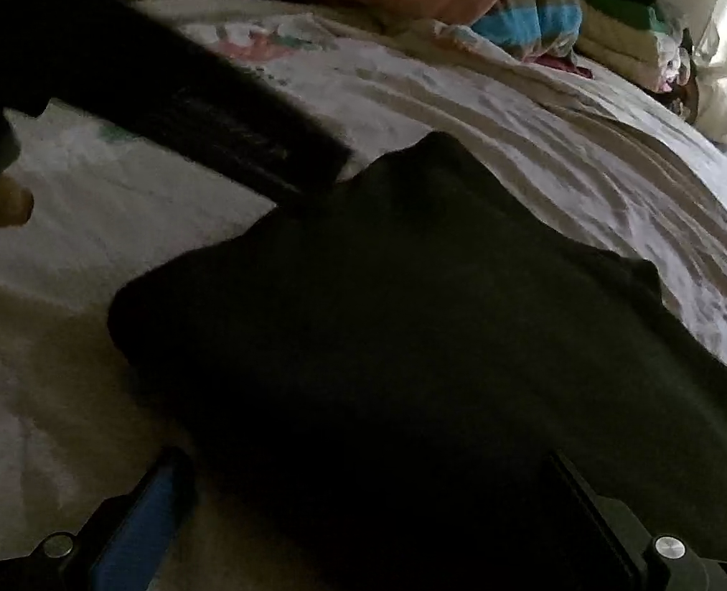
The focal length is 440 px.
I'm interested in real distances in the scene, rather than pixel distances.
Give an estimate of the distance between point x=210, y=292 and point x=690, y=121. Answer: 255.8 centimetres
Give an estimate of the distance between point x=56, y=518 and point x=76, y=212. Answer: 14.0 centimetres
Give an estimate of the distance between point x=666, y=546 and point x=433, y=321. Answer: 10.1 centimetres
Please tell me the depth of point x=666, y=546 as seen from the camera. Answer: 5.9 centimetres
